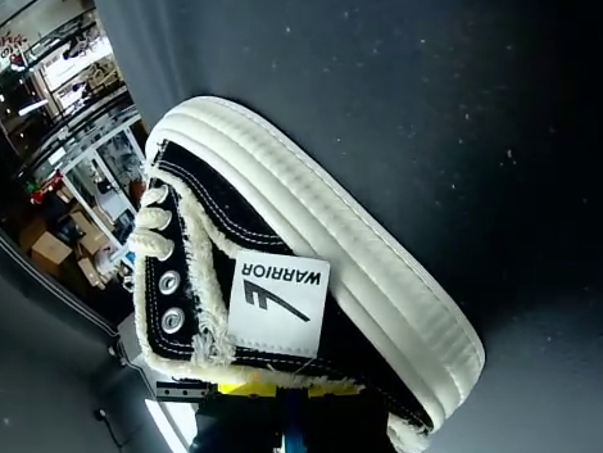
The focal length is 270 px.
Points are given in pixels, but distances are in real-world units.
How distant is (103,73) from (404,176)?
482.3cm

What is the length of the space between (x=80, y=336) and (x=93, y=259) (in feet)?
3.72

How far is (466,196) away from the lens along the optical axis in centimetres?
6.6

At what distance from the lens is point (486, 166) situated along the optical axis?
5.5 cm

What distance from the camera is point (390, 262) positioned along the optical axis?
0.307 ft

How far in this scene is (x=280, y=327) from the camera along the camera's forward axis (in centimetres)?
8.5

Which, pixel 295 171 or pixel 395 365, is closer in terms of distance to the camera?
pixel 395 365

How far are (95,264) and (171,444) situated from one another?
7.328 ft

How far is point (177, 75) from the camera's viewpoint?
0.574ft

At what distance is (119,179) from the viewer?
7.287 feet

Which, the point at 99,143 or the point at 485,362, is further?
the point at 99,143

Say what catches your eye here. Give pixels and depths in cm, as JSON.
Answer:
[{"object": "sneaker", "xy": [321, 285], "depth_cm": 8.6}]

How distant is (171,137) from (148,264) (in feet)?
0.24

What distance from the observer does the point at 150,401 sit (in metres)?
2.40

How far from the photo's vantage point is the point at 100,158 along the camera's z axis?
1.94 meters

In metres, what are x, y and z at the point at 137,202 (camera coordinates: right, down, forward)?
(-1.667, -0.301, 2.412)

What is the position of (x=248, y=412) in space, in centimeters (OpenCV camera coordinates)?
(-1.5, 5.3, 6.3)

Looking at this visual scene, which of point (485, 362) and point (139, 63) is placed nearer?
point (485, 362)
